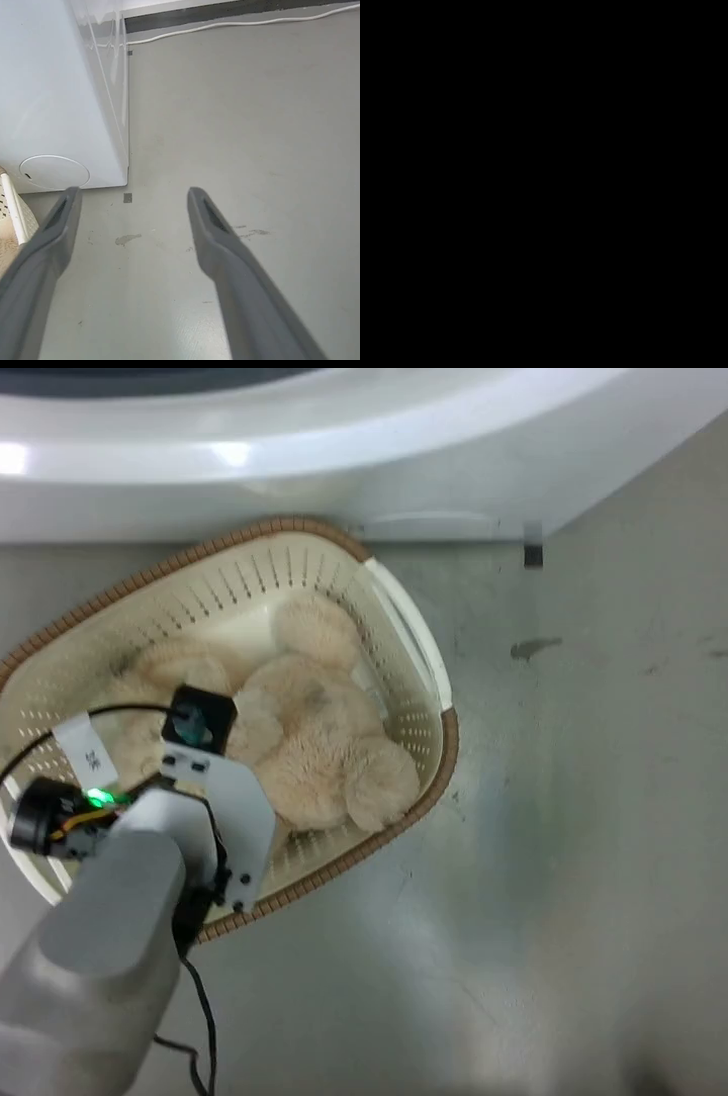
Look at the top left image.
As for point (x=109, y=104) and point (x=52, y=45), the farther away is point (x=109, y=104).
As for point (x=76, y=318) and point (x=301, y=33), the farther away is point (x=301, y=33).
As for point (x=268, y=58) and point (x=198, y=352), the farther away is point (x=268, y=58).
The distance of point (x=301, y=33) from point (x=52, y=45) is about 0.707 m.
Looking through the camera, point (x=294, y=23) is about 0.758 m away.
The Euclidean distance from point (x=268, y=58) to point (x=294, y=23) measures 0.161 m.
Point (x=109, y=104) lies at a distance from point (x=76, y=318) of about 0.329 m.
